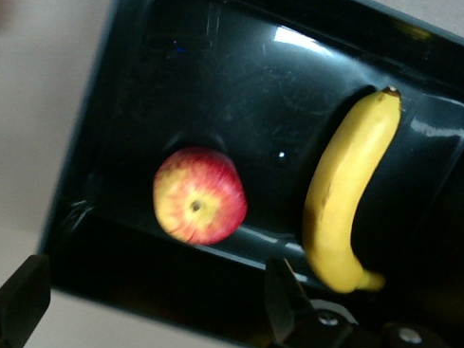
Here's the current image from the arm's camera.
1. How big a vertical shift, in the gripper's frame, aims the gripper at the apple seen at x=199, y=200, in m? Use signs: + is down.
-0.009
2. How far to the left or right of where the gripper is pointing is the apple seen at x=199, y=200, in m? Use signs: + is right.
0.024
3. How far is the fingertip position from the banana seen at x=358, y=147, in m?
0.198
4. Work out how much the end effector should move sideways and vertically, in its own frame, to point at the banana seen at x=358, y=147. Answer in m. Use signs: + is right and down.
(0.148, -0.044)
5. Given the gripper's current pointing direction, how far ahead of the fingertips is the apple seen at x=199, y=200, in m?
0.099
